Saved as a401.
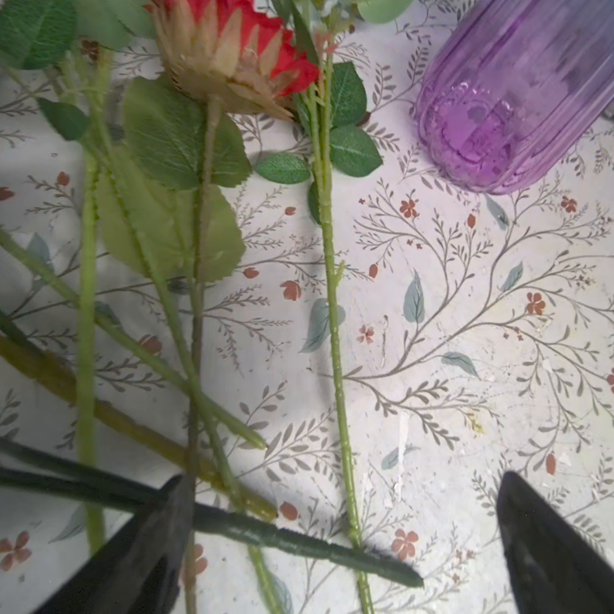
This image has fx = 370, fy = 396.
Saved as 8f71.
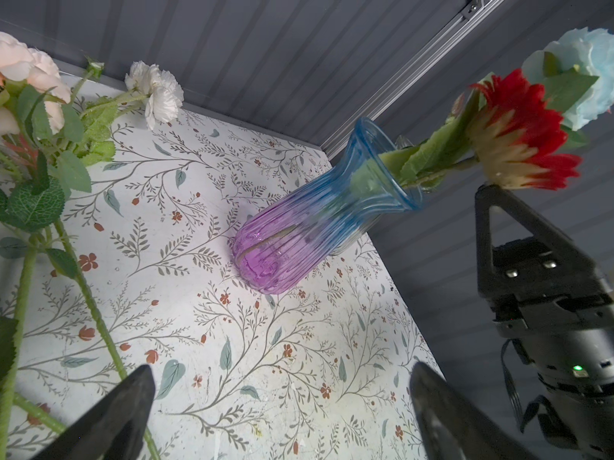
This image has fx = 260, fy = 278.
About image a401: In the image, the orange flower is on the right.
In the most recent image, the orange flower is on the left.
